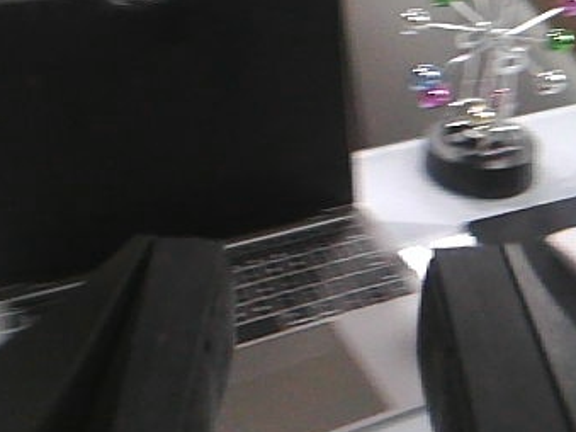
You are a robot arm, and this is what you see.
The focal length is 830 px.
At what distance from the camera does the spot at pixel (x=51, y=393) appear? about 7.9 cm
How far does the spot at pixel (x=22, y=373) lie from the point of view of this shot? about 8.2 cm
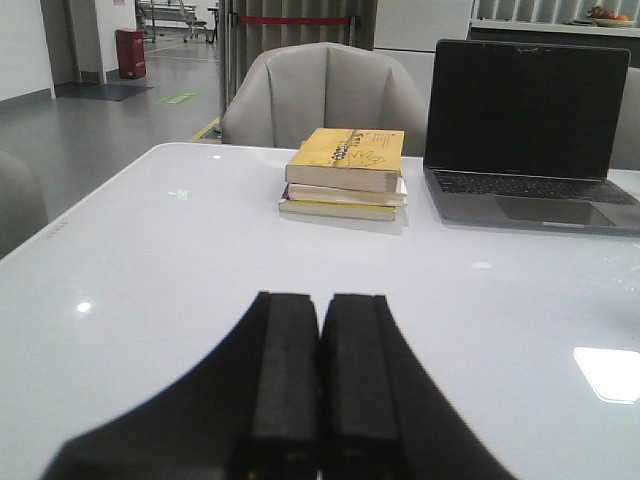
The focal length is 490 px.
At what distance from the camera does the spot at pixel (x=50, y=303) appear? about 43.5 cm
How far does the spot at pixel (x=542, y=462) lie from the point of view of this shot? about 30.6 cm
